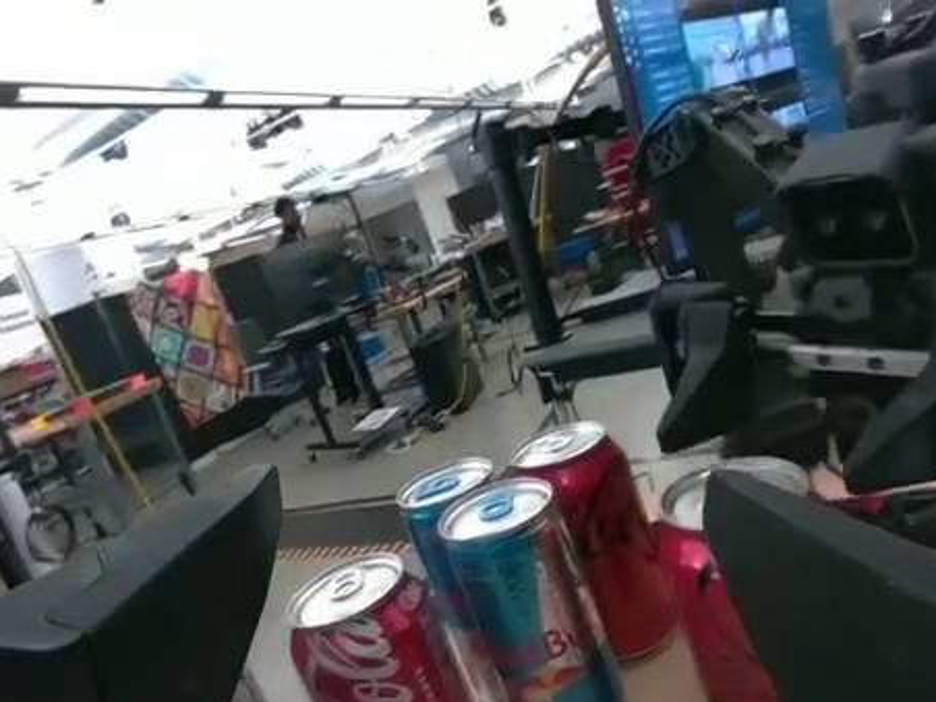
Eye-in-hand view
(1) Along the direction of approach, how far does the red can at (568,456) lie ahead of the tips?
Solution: 0.213 m
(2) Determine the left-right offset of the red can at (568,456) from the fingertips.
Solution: right: 0.058 m
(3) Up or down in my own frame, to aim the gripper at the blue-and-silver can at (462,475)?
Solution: down
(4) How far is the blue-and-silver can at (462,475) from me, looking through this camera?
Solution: 0.339 m
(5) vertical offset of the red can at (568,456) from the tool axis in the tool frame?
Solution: down: 0.099 m
